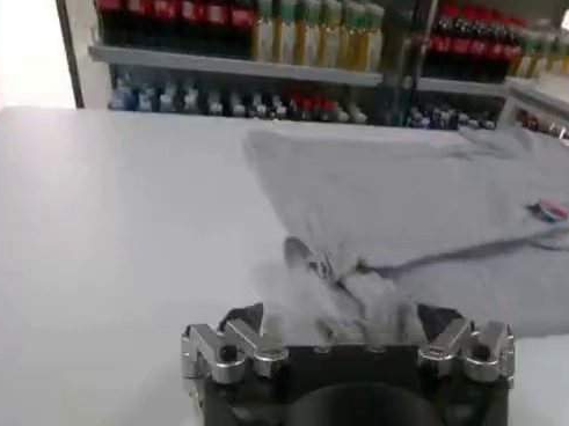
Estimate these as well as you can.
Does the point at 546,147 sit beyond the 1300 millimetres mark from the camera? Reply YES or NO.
NO
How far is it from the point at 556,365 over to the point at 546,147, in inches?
19.0 inches
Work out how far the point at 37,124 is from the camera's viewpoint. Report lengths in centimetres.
45.4 centimetres
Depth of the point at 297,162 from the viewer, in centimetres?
43.6 centimetres
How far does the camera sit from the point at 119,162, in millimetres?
395 millimetres
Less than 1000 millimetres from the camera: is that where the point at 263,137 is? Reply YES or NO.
YES
